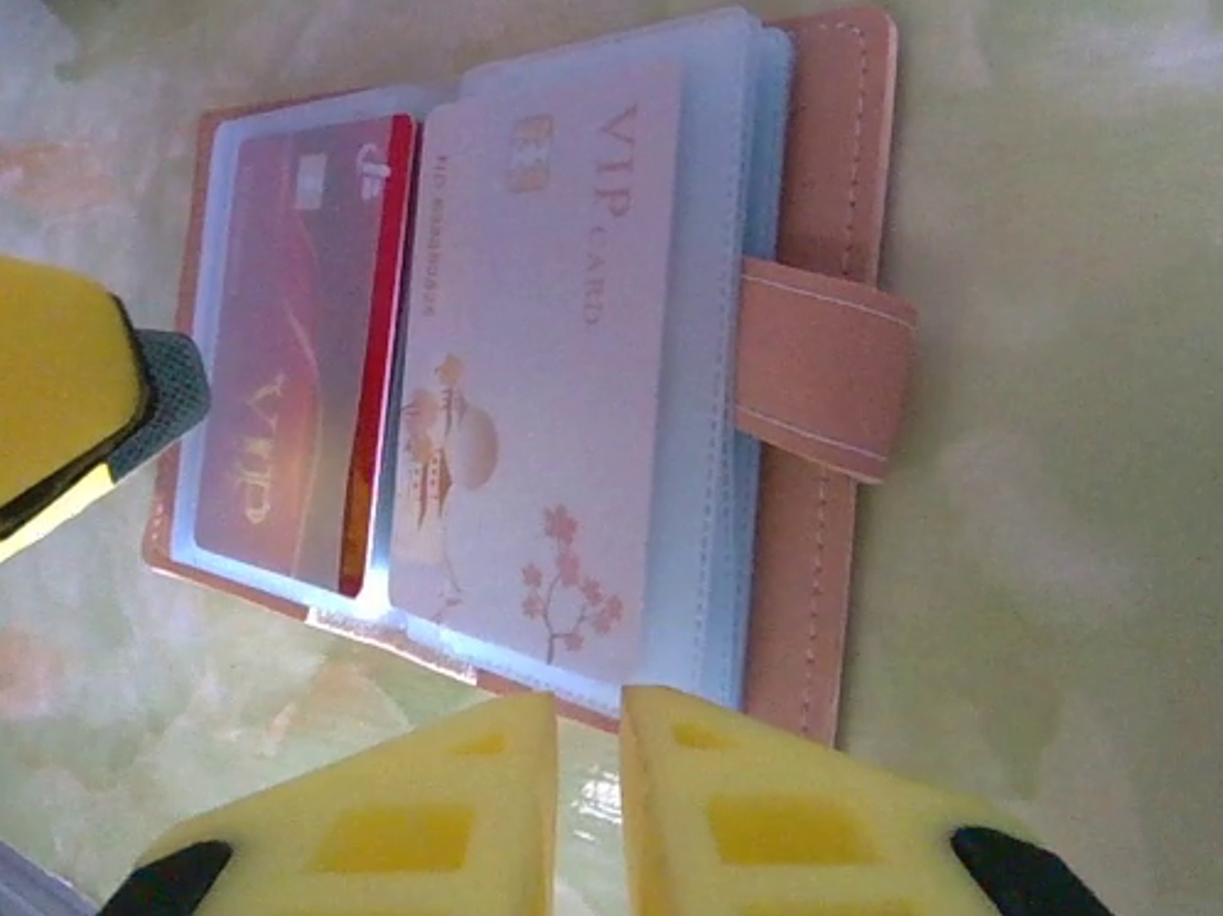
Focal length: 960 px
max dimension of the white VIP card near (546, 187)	85 mm
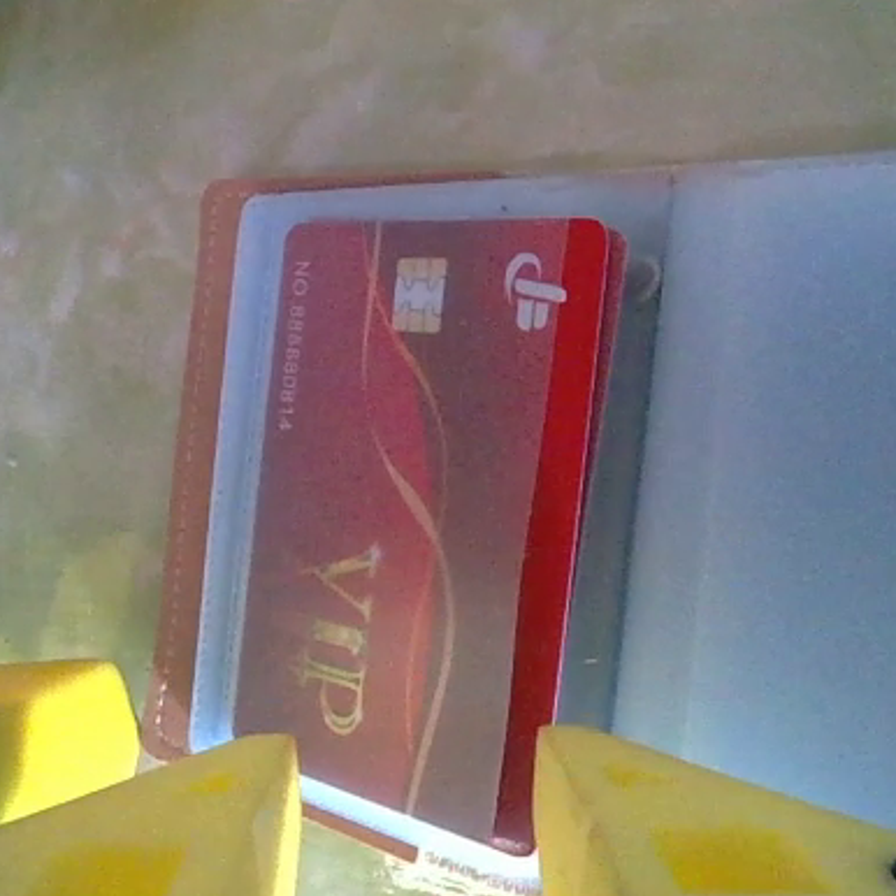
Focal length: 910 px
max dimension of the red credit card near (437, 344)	84 mm
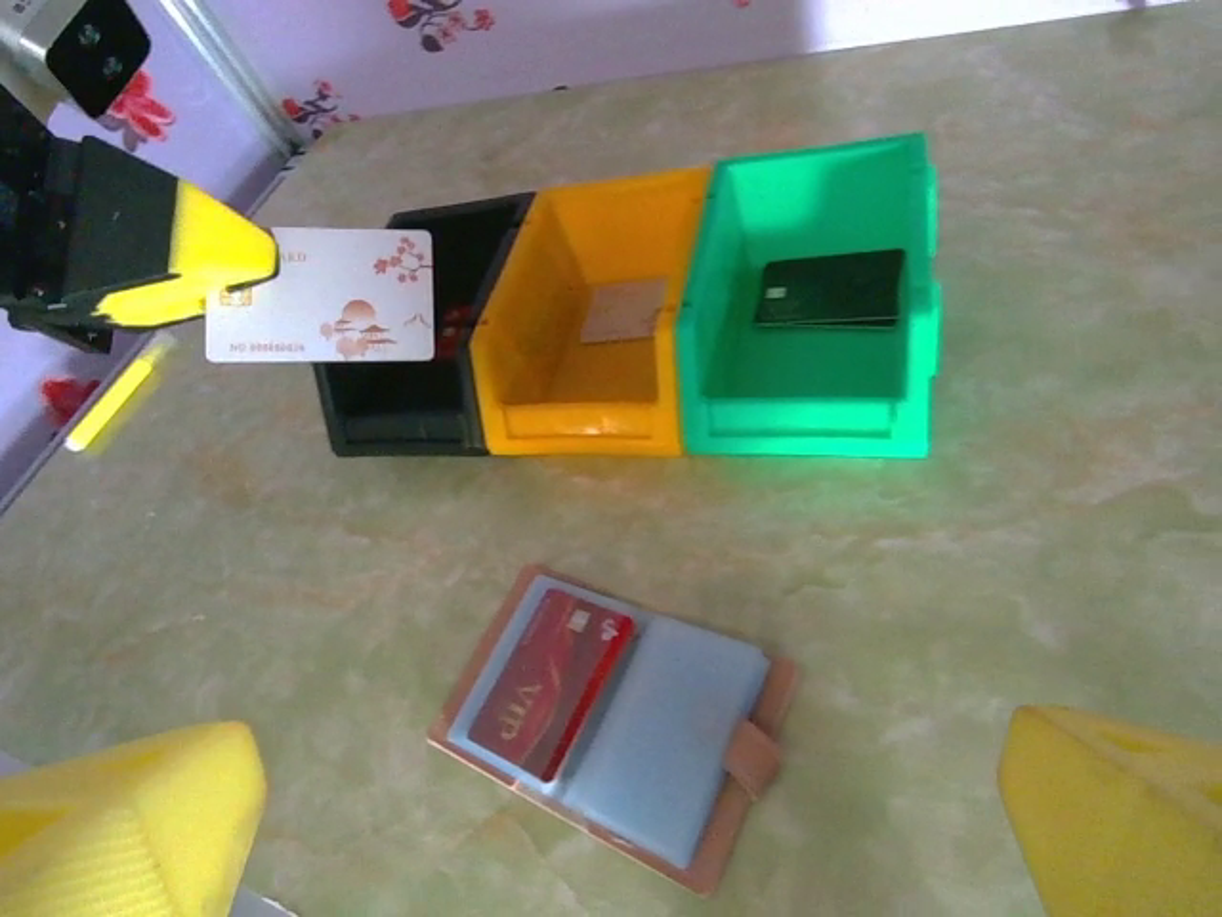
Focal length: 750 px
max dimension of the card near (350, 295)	81 mm
